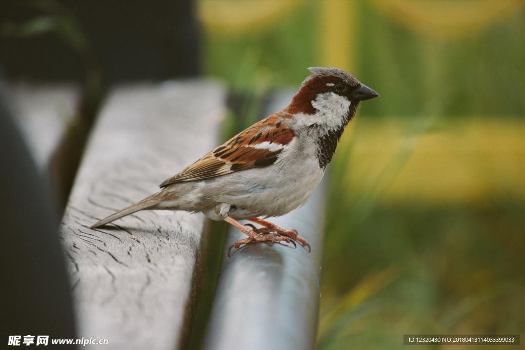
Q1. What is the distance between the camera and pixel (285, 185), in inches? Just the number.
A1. 17.9

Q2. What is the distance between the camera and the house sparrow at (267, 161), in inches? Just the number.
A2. 18.3

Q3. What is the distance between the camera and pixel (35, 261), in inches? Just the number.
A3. 14.7

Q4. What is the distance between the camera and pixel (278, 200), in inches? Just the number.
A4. 17.8

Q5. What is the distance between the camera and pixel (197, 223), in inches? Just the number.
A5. 19.6

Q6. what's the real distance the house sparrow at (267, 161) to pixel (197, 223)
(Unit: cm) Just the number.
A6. 5.8

